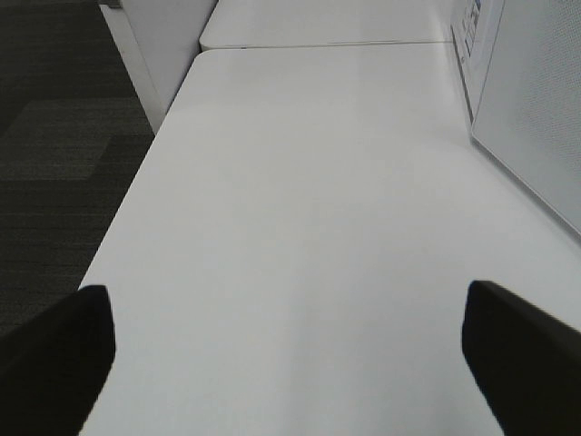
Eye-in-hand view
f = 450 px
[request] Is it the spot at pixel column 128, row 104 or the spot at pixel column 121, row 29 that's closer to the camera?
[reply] The spot at pixel column 121, row 29.
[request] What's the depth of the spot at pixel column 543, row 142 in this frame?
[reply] 15.6 in.
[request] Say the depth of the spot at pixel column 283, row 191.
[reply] 17.8 in.
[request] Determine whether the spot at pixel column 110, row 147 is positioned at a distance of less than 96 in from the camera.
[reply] Yes.
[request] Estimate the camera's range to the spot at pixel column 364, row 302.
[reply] 14.1 in.
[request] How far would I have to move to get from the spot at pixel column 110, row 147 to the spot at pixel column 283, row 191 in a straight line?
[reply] 61.5 in.
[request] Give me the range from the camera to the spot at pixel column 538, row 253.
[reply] 14.7 in.
